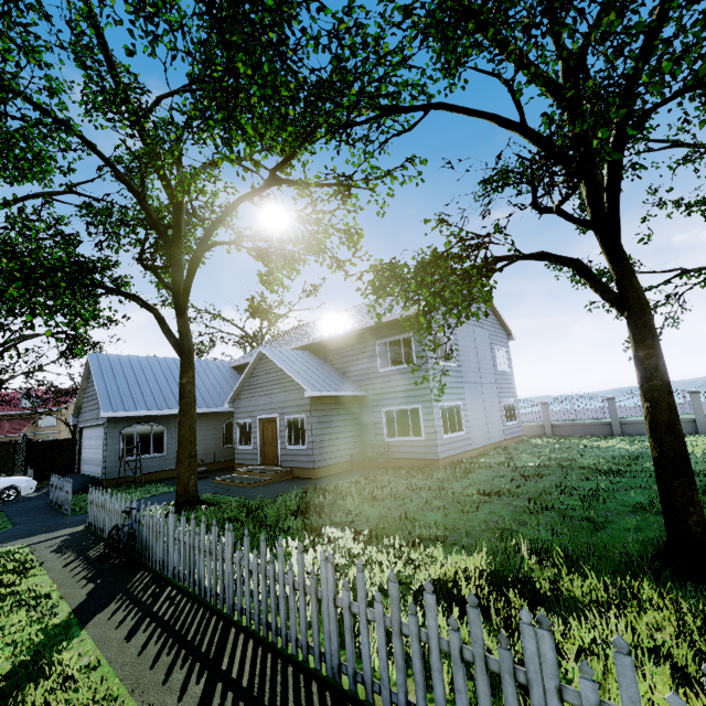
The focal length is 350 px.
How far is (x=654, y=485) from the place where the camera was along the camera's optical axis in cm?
854

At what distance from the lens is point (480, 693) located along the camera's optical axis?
250 centimetres

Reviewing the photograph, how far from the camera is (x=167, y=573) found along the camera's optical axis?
620 cm

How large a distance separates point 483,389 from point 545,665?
16.4 metres

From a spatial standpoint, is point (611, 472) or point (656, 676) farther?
point (611, 472)

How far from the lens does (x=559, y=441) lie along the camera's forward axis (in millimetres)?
18422

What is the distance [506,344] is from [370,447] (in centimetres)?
1135

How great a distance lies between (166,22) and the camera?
6754mm

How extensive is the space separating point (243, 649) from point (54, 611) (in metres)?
3.21

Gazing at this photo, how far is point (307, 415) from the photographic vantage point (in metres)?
14.3

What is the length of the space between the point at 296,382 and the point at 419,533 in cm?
924

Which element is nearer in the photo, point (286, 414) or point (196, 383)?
point (286, 414)

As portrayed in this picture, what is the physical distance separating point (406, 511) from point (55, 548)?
26.9ft

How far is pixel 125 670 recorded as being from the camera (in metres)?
3.79

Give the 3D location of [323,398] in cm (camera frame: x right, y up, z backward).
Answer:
(-123, -193, -1484)

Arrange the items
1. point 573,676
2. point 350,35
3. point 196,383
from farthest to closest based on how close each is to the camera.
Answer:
point 196,383
point 350,35
point 573,676

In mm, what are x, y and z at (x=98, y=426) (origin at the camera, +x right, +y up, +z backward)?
(-12515, -3611, -17375)

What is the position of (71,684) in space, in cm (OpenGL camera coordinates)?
(-289, -340, -362)

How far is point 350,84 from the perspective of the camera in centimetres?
738

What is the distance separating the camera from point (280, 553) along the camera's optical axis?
412 centimetres

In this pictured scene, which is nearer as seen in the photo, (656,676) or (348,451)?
(656,676)

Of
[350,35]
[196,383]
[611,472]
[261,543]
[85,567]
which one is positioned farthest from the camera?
[196,383]

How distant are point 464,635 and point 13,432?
196 feet
